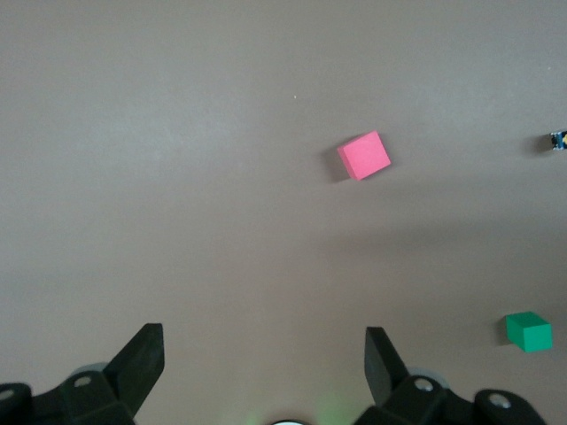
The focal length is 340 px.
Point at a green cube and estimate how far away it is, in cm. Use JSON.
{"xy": [528, 331], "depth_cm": 61.3}
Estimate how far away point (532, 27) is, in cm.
56.5
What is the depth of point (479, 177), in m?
0.611
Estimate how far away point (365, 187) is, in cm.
61.3
